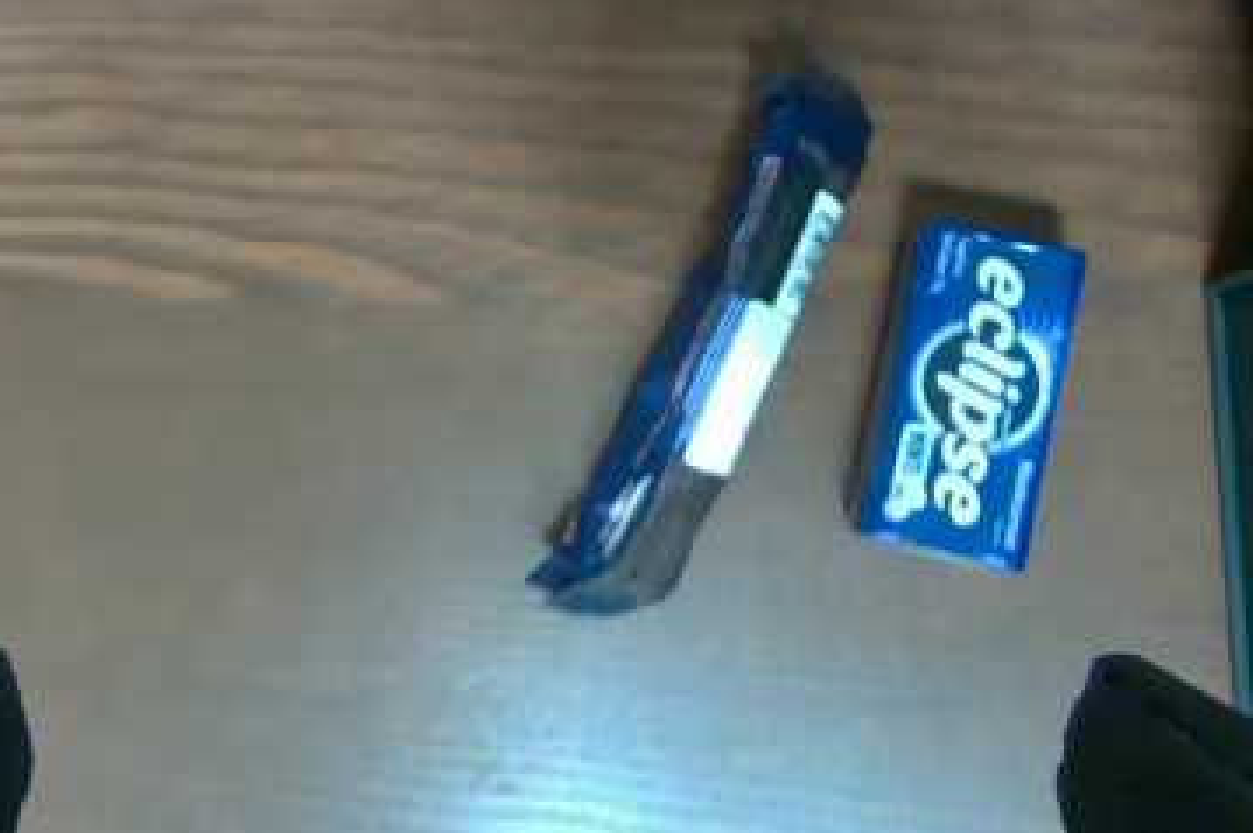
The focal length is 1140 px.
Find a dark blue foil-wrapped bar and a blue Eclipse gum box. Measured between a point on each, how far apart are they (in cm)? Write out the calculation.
Dark blue foil-wrapped bar: at (614, 561), depth ≈ 26.9 cm
Blue Eclipse gum box: at (957, 446), depth ≈ 26.3 cm
Offset across the image ≈ 8.4 cm
Depth offset = 26.9 - 26.3 = 0.6 cm
Straight-line distance = sqrt(offset across the image^2 + depth offset^2) = sqrt(8.4^2 + 0.6^2) = 8.4 cm
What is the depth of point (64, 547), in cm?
31.9
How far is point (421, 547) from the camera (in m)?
0.303
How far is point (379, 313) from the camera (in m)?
0.312
